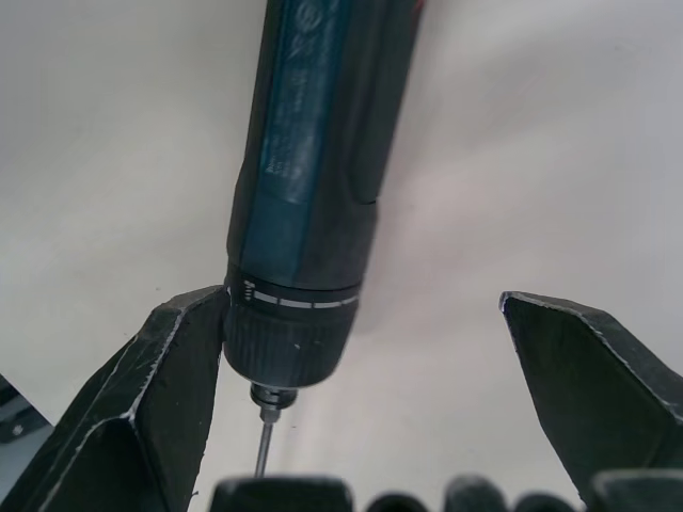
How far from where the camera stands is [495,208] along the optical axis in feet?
0.419

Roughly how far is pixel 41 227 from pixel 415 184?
122 millimetres

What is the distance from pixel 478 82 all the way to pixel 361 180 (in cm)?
4.6

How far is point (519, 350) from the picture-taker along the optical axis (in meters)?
0.096

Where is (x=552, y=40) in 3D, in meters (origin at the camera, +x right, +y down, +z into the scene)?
(0.056, -0.058, 0.112)

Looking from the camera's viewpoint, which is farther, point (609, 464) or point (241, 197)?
point (241, 197)

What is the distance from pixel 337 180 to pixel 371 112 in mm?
17

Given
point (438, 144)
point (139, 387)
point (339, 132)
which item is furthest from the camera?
point (438, 144)

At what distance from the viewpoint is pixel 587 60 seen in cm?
11.3

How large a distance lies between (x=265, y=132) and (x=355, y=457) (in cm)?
12.8

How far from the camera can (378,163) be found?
10.6 cm

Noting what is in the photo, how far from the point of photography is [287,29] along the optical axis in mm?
90

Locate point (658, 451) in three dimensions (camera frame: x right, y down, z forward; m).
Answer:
(0.045, 0.028, 0.060)

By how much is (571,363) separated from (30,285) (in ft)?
0.544

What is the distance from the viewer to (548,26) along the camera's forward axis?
11.1 centimetres

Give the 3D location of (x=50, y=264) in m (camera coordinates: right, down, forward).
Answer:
(-0.100, 0.003, 0.142)

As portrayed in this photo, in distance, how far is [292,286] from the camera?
10.4 centimetres

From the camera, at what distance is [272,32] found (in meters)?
0.093

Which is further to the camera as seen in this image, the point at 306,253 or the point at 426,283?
the point at 426,283

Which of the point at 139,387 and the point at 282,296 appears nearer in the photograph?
the point at 139,387

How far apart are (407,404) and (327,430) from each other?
34 millimetres

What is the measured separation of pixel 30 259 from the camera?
141mm

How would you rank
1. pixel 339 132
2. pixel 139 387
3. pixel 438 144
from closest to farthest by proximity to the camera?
pixel 139 387 < pixel 339 132 < pixel 438 144
